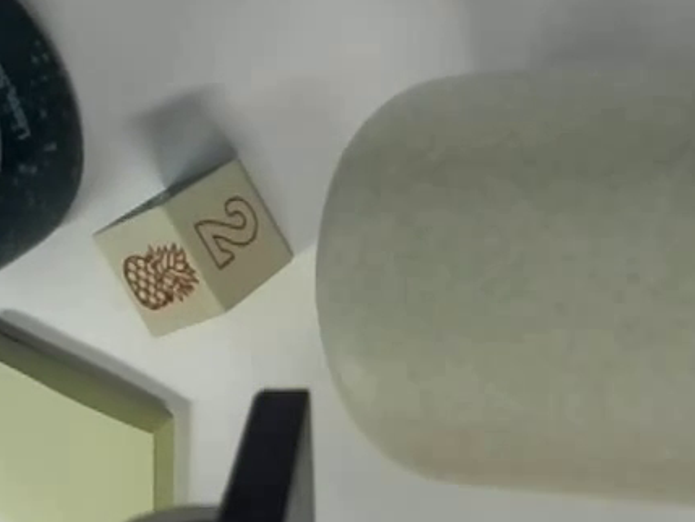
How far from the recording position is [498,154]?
186 mm

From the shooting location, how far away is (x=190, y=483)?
38.2 centimetres

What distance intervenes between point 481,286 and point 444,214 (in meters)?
0.014

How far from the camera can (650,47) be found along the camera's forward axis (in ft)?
0.749

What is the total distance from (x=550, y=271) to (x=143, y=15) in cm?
15.7

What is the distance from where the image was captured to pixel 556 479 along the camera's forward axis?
0.624ft

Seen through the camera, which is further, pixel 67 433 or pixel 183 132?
pixel 67 433

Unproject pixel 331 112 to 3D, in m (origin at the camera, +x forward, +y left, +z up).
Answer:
(0.278, 0.004, 0.034)

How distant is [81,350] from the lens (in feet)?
1.238

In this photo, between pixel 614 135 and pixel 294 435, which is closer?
pixel 294 435

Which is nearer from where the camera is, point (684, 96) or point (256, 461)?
point (256, 461)

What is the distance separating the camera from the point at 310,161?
0.288m

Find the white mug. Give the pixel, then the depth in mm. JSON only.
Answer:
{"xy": [648, 282], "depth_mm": 165}

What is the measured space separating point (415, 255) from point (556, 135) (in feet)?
0.095

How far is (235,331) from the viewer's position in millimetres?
333

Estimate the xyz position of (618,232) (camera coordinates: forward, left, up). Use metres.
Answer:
(0.169, -0.039, 0.004)

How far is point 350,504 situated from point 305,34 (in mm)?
143

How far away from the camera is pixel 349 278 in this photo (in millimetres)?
196
